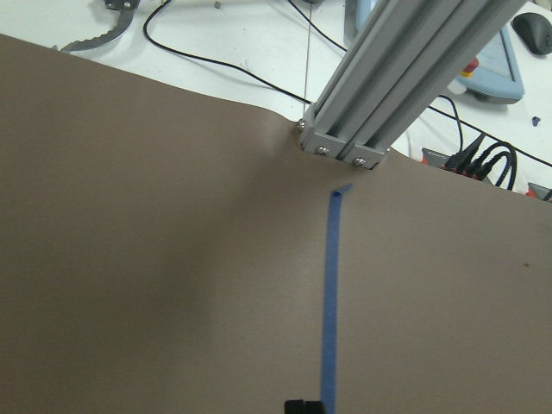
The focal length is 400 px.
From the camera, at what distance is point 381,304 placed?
28.2cm

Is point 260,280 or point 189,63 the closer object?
point 260,280

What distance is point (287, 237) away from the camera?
28.2cm

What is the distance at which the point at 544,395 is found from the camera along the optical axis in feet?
0.957

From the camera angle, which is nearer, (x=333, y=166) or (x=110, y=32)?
(x=333, y=166)

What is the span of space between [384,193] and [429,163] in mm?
197

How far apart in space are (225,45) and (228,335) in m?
0.399

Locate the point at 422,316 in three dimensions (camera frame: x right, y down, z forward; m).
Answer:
(0.105, 0.077, 0.288)

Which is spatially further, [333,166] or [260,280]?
[333,166]

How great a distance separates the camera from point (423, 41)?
0.762ft

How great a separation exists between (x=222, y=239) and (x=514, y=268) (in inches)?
9.98

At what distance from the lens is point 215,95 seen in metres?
0.469

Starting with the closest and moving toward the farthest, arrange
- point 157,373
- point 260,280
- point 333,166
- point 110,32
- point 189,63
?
point 157,373 → point 260,280 → point 333,166 → point 110,32 → point 189,63

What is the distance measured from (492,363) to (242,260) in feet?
0.646

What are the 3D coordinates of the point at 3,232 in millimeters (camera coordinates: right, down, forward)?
(-152, 13, 222)

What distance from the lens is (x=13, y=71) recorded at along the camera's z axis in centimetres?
27.2

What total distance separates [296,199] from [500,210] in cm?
20.7

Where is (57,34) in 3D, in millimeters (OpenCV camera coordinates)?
(-236, -188, 431)

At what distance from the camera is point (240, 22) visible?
545mm

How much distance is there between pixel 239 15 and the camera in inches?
21.70

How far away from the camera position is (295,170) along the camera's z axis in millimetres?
311

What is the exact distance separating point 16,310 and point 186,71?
0.342m

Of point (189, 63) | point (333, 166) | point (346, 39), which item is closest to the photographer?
point (333, 166)
